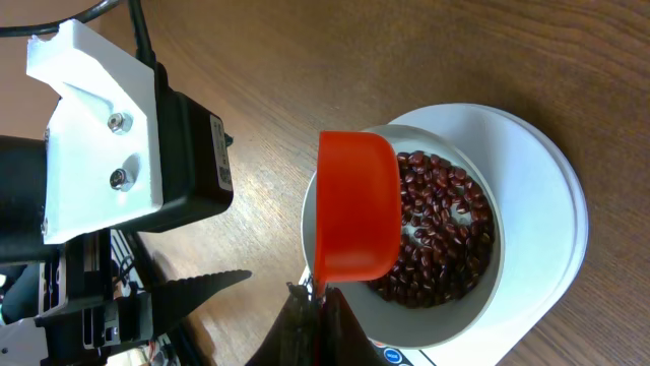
- Would a ruler show the orange scoop as wider than 1 centimetre? (Y/N)
- Y
- Find the distance between the white bowl and the camera. Round it.
- 18 centimetres
- Compute the real length of the orange scoop. Round it.
- 5 centimetres
